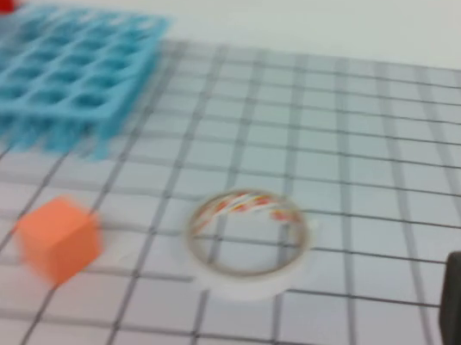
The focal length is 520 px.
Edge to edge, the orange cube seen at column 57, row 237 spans 5.3 cm.
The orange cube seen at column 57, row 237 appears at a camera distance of 32.3 cm.
